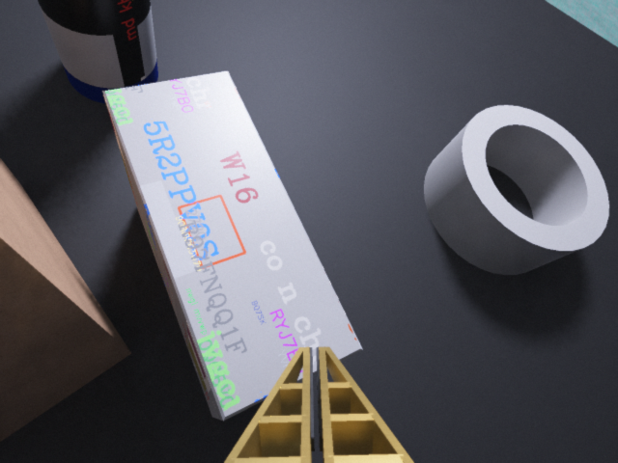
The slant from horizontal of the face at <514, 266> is 90 degrees.
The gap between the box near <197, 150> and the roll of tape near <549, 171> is 5.1 inches.
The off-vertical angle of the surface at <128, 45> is 0 degrees.
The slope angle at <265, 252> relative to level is 0 degrees.
